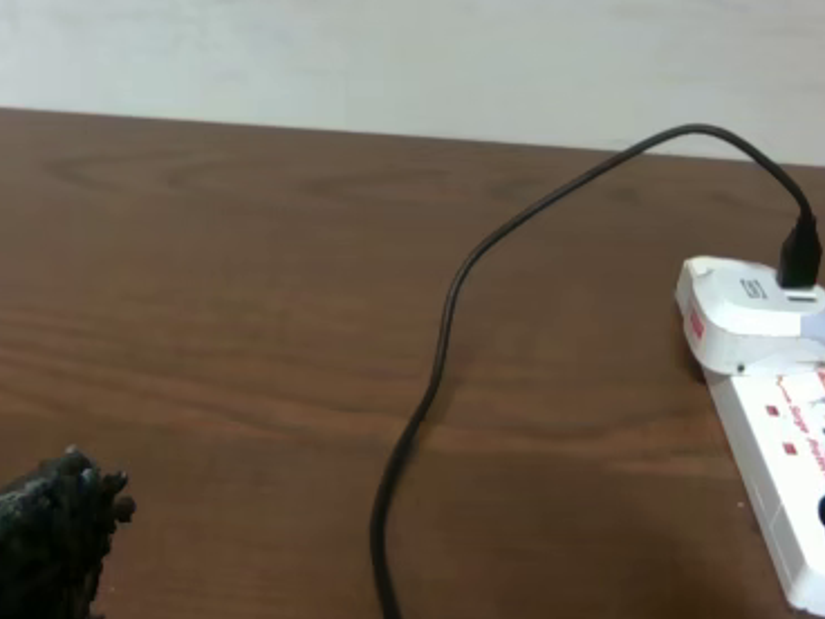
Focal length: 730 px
### Measure the sideways offset of the power strip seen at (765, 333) from the jaws. I need it in centimeters.
right: 13.8 cm

### how far is the power strip in front of gripper along the direction its pointing
I need it in centimeters.
20.4 cm

